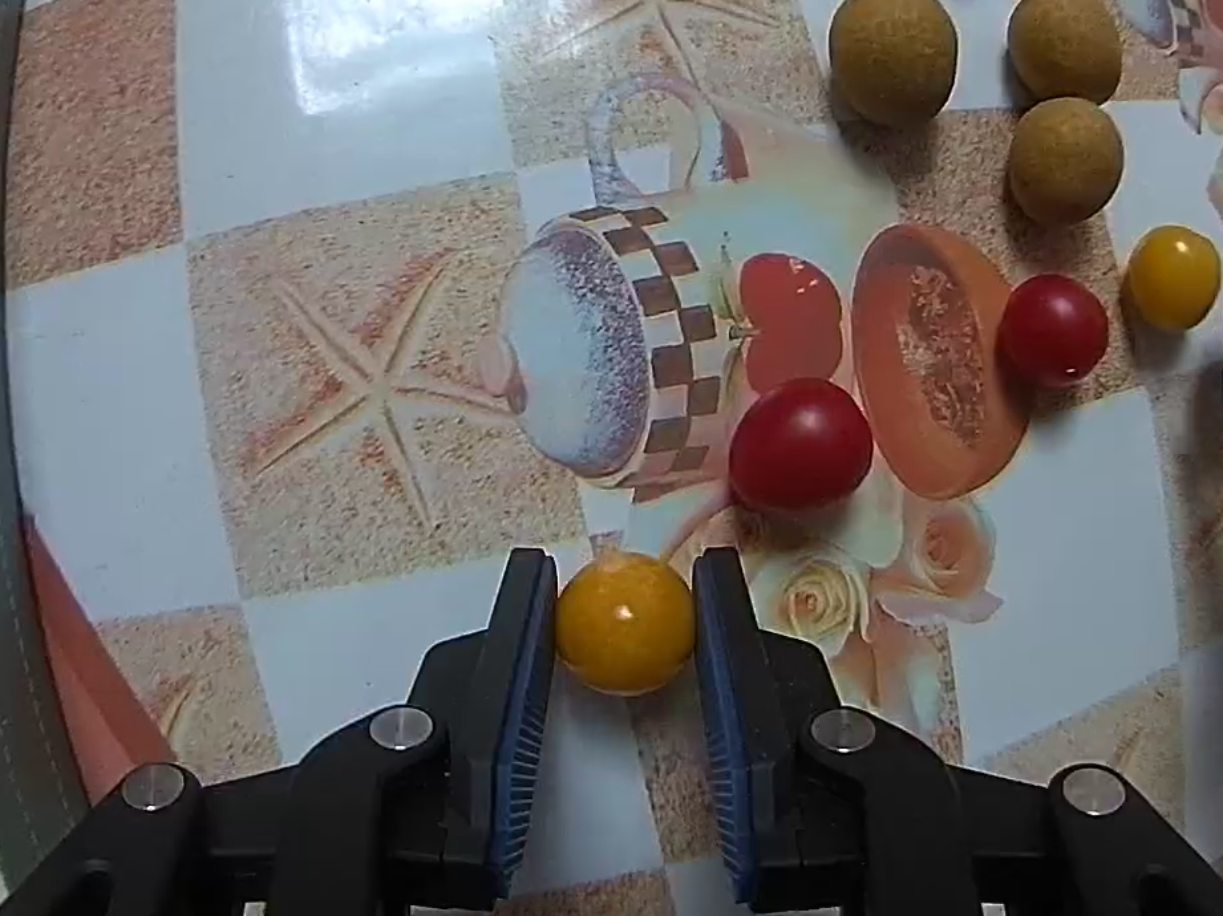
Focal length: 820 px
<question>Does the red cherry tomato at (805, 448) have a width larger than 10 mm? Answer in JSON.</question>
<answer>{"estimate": true}</answer>
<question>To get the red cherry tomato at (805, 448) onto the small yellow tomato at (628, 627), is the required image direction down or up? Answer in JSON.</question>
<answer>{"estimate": "down"}</answer>
